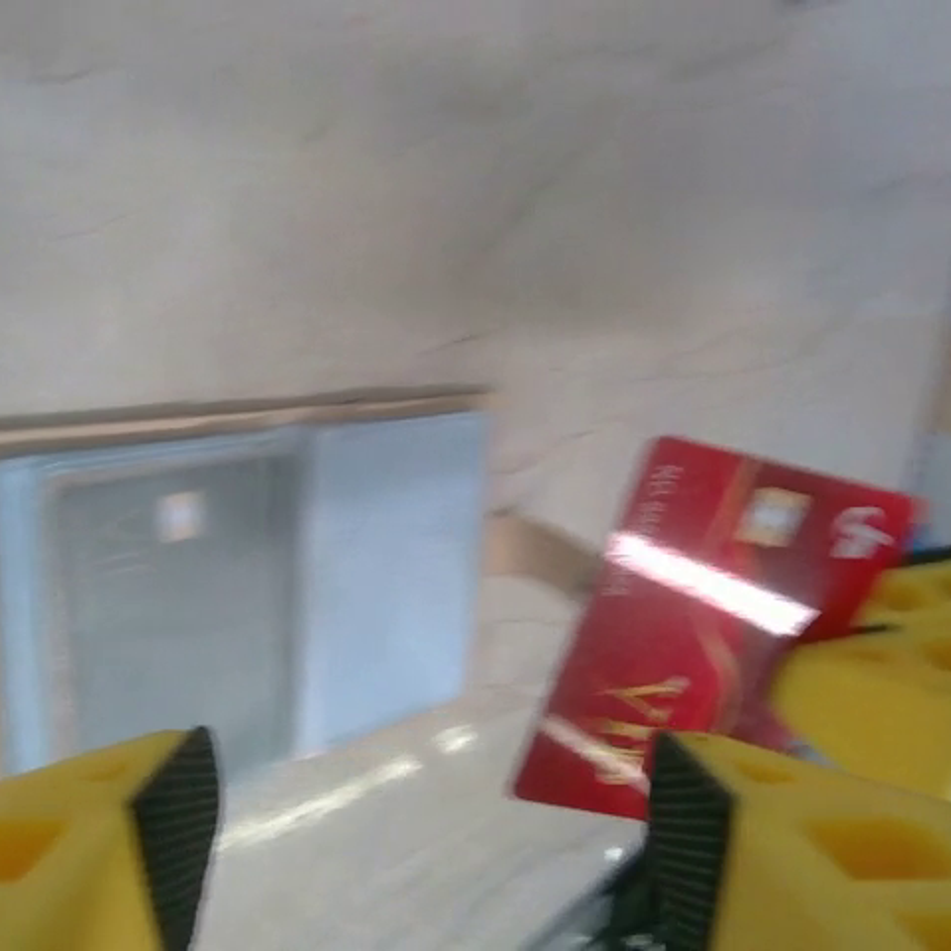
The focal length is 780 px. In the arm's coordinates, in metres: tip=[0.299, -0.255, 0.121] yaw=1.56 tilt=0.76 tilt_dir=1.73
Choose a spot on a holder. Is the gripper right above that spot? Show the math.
Holder: pixel (201, 575)
Spot straight below the gripper: (103, 534)
Offset right in the picture ~ 0.021 m
Offset up in the picture ~ -0.016 m
Picture right, in the arm's axes = (cos(yaw), sin(yaw)) = (cos(1.56), sin(1.56)) = (0.011, 1.000)
Picture up, in the arm's axes = (-sin(yaw), cos(yaw)) = (-1.000, 0.011)
Move = offset right * picture right + offset up * picture up = 0.021 * (0.011, 1.000) + (-0.016) * (-1.000, 0.011) = (0.016, 0.021) m
New position = tip + move = (0.299, -0.255) + (0.016, 0.021) = (0.315, -0.234) m
Length of the move = sqrt(0.016**2 + 0.021**2) = 0.026 m
Lined up (within 0.02 m)? 0.026 >= 0.02, so no
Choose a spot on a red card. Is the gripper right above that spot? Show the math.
Red card: pixel (706, 625)
Spot straight below the gripper: (103, 534)
Offset right in the picture ~ 0.076 m
Offset up in the picture ~ -0.012 m
Picture right, in the arm's axes = (cos(yaw), sin(yaw)) = (cos(1.56), sin(1.56)) = (0.011, 1.000)
Picture up, in the arm's axes = (-sin(yaw), cos(yaw)) = (-1.000, 0.011)
Move = offset right * picture right + offset up * picture up = 0.076 * (0.011, 1.000) + (-0.012) * (-1.000, 0.011) = (0.013, 0.076) m
New position = tip + move = (0.299, -0.255) + (0.013, 0.076) = (0.312, -0.179) m
Length of the move = sqrt(0.013**2 + 0.076**2) = 0.077 m
Lined up (within 0.02 m)? 0.077 >= 0.02, so no
